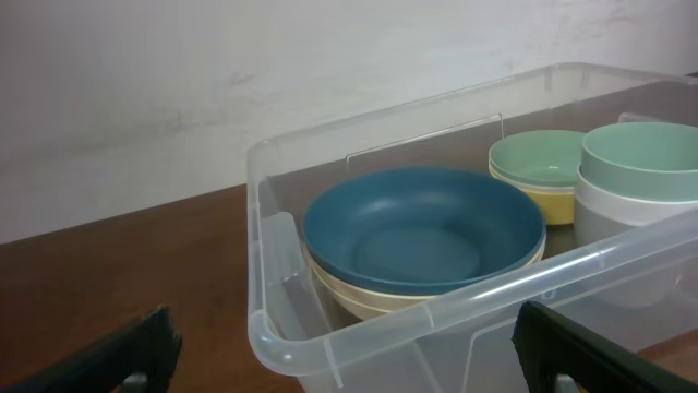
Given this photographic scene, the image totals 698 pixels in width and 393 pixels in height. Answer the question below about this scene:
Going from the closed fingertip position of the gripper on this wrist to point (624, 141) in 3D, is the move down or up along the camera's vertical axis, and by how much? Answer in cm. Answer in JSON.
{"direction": "up", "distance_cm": 7.5}

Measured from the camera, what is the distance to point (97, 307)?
0.396 metres

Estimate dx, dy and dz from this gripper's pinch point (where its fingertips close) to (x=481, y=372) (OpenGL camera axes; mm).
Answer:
(73, -63, -98)

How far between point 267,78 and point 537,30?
46.3 centimetres

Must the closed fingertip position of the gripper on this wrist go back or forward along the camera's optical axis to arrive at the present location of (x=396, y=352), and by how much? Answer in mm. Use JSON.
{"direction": "forward", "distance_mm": 61}

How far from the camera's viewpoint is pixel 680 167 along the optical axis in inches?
9.32

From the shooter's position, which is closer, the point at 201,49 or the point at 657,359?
the point at 657,359

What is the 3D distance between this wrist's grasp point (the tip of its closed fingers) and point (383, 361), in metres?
0.076

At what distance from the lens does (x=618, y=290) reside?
18.8 centimetres

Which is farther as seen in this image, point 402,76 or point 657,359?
point 402,76

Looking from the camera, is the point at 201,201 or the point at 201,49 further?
the point at 201,201

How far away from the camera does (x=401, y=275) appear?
311mm

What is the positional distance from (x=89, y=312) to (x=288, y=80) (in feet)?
1.337

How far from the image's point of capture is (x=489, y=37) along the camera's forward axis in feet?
1.941

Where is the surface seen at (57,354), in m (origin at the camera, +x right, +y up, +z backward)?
(-0.288, -0.153, -0.344)

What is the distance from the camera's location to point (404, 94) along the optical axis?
1.994 feet

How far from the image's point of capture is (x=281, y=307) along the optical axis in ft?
0.627

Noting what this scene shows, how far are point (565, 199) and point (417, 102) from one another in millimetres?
177

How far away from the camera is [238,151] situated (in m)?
0.598

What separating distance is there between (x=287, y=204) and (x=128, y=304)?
210mm

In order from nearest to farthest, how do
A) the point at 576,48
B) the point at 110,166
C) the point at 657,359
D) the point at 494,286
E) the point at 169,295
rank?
the point at 494,286 → the point at 657,359 → the point at 169,295 → the point at 110,166 → the point at 576,48

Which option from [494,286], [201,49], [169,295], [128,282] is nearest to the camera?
[494,286]

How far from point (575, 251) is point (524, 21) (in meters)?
0.576

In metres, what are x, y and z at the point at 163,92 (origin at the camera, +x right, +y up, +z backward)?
(-0.287, 0.161, -0.538)

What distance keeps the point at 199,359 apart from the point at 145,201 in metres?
0.393

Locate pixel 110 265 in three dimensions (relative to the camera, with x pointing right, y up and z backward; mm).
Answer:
(-319, -90, -466)

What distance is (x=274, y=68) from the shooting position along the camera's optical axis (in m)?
0.552
